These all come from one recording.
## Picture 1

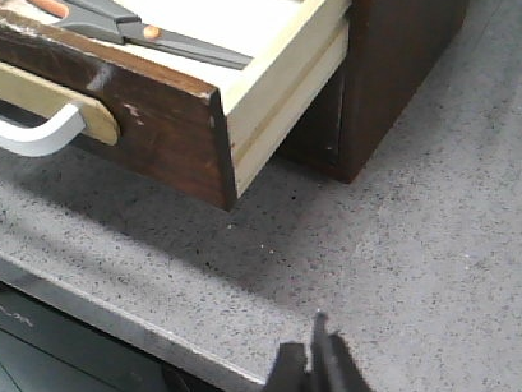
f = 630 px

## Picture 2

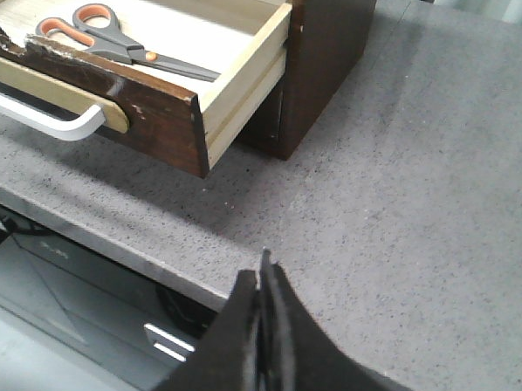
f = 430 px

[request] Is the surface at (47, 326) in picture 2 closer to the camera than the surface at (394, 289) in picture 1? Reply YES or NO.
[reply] NO
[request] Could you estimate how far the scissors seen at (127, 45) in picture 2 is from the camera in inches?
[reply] 15.2 inches
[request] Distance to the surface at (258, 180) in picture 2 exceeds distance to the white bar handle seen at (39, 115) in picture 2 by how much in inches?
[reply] 6.4 inches
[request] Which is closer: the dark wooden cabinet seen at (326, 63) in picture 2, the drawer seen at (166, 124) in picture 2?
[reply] The drawer
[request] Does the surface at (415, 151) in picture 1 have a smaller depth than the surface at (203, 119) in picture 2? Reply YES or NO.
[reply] NO
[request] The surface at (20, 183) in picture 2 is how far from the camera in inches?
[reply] 17.7 inches
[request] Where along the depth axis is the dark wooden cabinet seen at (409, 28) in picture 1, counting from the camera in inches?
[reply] 18.0 inches
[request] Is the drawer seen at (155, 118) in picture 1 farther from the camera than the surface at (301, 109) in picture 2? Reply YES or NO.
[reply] NO
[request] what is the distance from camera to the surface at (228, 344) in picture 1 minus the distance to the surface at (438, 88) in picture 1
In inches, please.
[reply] -6.4 inches
